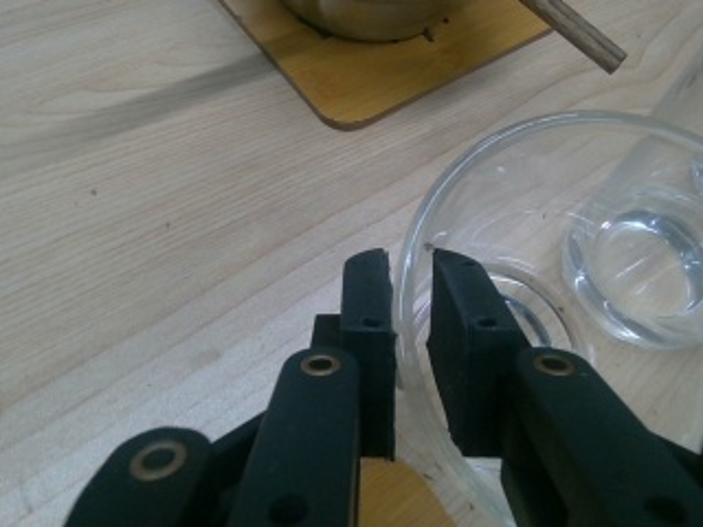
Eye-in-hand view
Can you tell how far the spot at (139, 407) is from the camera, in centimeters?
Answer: 14cm.
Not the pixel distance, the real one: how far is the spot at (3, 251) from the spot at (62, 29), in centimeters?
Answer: 11cm.
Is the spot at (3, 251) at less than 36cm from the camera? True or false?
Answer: True.
